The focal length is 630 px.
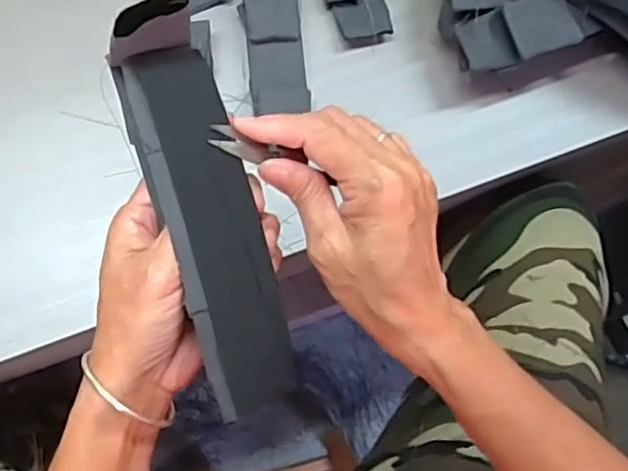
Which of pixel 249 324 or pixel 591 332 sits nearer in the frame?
pixel 249 324

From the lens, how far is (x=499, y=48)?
506 millimetres

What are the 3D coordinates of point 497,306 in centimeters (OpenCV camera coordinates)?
(14.5, 5.7, 54.5)

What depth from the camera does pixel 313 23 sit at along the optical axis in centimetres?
55.1

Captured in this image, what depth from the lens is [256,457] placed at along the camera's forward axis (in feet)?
3.774

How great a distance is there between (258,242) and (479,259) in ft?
1.093

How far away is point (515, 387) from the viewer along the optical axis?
32.9cm

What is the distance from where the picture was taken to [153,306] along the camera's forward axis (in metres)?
0.291

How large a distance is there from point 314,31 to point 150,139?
0.295m

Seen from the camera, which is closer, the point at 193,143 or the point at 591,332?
the point at 193,143

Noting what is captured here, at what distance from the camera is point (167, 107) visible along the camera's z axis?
0.303m

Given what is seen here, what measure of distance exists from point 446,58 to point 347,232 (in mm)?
287

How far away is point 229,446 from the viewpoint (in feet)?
3.743

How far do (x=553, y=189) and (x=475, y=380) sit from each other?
30.7 cm

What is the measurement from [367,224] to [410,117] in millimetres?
262

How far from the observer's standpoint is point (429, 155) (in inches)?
21.20

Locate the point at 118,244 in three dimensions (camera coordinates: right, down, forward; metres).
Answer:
(-0.099, 0.005, 0.306)

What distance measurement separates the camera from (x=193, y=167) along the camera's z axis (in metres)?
0.301

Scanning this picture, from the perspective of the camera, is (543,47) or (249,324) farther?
(543,47)

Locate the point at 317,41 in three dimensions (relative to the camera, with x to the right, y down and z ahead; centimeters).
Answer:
(0.1, -17.0, 54.8)

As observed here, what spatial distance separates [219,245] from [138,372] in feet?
0.238
